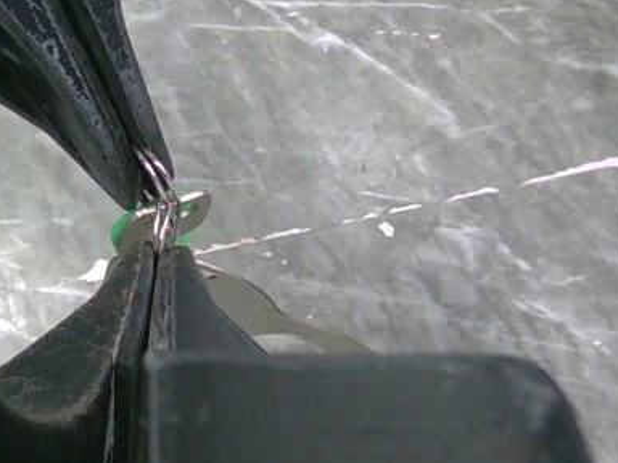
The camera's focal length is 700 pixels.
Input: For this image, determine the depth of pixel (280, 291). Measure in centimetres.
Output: approx. 33.7 cm
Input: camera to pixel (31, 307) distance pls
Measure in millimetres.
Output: approx. 318 mm
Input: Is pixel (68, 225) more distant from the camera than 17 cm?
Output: yes
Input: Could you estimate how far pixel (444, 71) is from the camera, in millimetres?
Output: approx. 402 mm
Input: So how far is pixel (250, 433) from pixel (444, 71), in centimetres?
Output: approx. 39.0 cm
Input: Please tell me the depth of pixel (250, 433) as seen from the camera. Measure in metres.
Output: approx. 0.033 m
